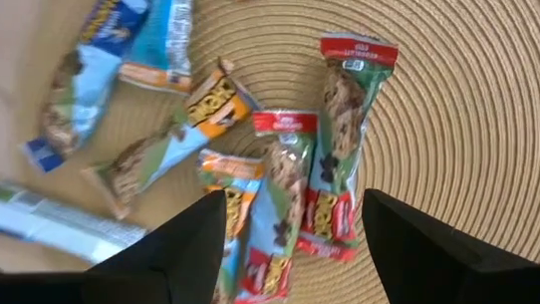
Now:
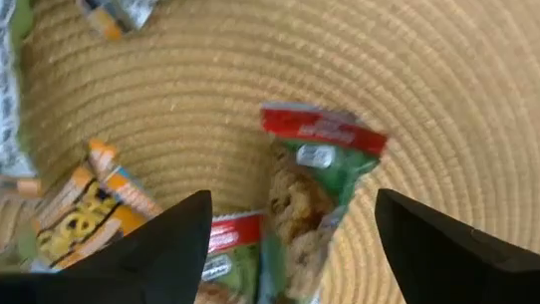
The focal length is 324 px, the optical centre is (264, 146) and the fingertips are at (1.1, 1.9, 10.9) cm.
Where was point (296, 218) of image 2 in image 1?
[340, 102]
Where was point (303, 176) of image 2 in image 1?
[345, 76]
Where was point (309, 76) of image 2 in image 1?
[353, 23]
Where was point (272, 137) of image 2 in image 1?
[327, 56]
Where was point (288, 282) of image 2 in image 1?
[333, 145]
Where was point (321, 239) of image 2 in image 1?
[357, 119]
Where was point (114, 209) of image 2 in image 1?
[232, 96]
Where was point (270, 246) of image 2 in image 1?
[322, 127]
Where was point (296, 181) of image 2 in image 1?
[341, 79]
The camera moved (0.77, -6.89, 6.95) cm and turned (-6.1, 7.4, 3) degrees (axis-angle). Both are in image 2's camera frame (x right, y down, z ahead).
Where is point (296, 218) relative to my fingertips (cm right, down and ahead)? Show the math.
Same point in image 1: (340, 102)
Lens distortion: small
With the camera's turn undone = (340, 102) rotated by (6.1, -7.4, -3) degrees = (295, 65)
Disparity in y = 65 − 218 = -153 px
Pixels from centre = 65 − 146 = -81 px
Depth = (focal length × move down − pixels from centre × move ahead) ÷ disparity = (324 × (-6.89) − (-81) × 6.95) ÷ (-153) = (-2232.36 − (-562.95)) ÷ (-153) = -1669.41 ÷ (-153) = 10.9 cm
Right of the camera = (x − centre x) × depth ÷ focal length = (296 − 264) × 10.9 ÷ 324 = 1.1 cm
Down from the camera = (y − centre y) × depth ÷ focal length = (218 − 146) × 10.9 ÷ 324 = 2.4 cm
Offset = (right, down, depth) − fingertips = (1.1, 2.4, 10.9) − (1.1, 1.9, 10.9) = (0.0, 0.5, 0.0) cm
Would the fingertips close on that exact spot? yes
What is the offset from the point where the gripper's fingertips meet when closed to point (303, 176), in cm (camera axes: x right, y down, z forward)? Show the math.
Same point in image 1: (345, 76)
Lens distortion: small
With the camera's turn undone = (345, 76) rotated by (6.1, -7.4, -3) degrees = (299, 38)
Disparity in y = 38 − 176 = -138 px
Pixels from centre = 38 − 146 = -108 px
Depth = (focal length × move down − pixels from centre × move ahead) ÷ disparity = (324 × (-6.89) − (-108) × 6.95) ÷ (-138) = (-2232.36 − (-750.6)) ÷ (-138) = -1481.76 ÷ (-138) = 10.7 cm
Right of the camera = (x − centre x) × depth ÷ focal length = (303 − 264) × 10.7 ÷ 324 = 1.3 cm
Down from the camera = (y − centre y) × depth ÷ focal length = (176 − 146) × 10.7 ÷ 324 = 1.0 cm
Offset = (right, down, depth) − fingertips = (1.3, 1.0, 10.7) − (1.1, 1.9, 10.9) = (0.2, -0.9, -0.2) cm
Would the fingertips close on that exact spot? yes
